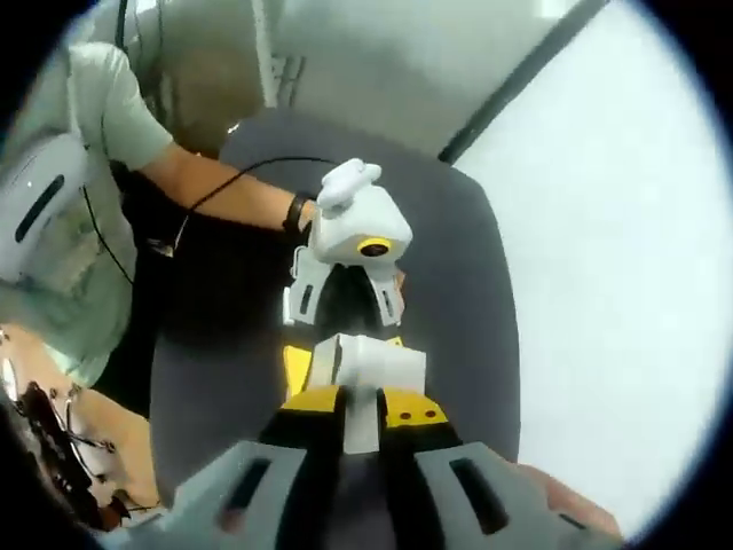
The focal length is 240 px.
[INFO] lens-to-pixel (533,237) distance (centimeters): 48.9
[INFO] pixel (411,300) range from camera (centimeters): 39.2
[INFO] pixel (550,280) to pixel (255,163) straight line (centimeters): 65.4
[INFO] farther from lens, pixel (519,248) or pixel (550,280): pixel (519,248)
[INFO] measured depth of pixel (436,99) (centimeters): 63.3
